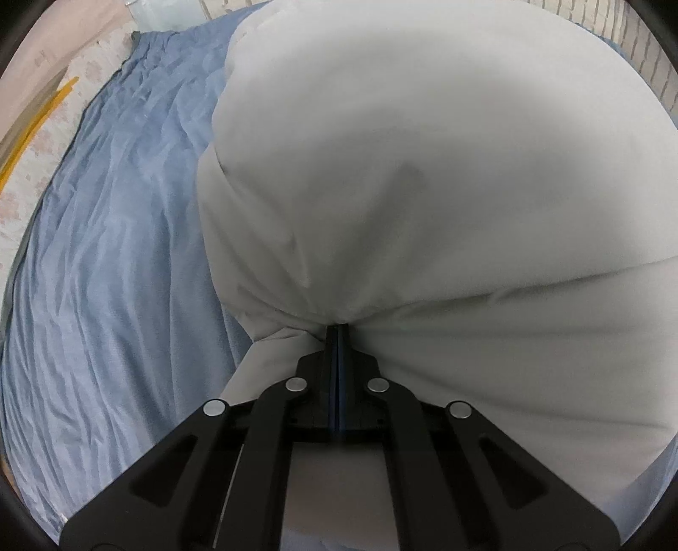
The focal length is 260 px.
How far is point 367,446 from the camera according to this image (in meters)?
0.07

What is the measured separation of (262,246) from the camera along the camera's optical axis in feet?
0.35

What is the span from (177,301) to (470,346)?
0.553 feet

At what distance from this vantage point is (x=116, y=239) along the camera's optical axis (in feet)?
0.57

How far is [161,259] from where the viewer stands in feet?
0.53

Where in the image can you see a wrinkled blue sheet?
(106, 276)

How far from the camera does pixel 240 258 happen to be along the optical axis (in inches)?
4.48

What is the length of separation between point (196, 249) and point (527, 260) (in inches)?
7.26

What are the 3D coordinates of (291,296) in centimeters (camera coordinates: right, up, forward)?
(-2.0, -1.0, 11.2)

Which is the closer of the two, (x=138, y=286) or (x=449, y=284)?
(x=449, y=284)

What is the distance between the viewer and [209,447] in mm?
51

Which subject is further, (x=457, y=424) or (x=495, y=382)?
(x=495, y=382)

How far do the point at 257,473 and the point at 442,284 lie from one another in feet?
0.27

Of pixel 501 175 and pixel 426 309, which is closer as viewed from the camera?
pixel 501 175

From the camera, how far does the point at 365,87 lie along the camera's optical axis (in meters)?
0.07

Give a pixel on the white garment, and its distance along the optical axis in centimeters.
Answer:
(423, 178), 7.4 centimeters

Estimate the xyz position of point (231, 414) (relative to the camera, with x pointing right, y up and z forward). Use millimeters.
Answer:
(-33, -43, 68)

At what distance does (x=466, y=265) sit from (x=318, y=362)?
6.3 centimetres

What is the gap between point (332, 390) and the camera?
8.0 centimetres
